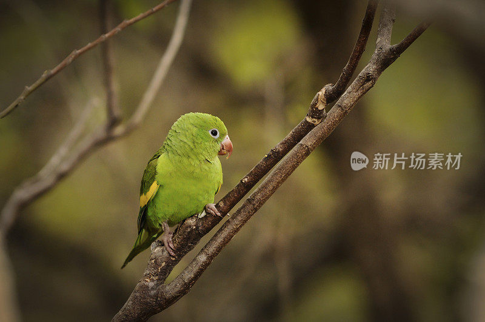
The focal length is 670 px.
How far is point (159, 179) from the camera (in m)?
0.750
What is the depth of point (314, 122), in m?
0.619
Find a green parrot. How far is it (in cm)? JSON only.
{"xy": [180, 178], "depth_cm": 74.9}
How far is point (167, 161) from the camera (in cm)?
75.2
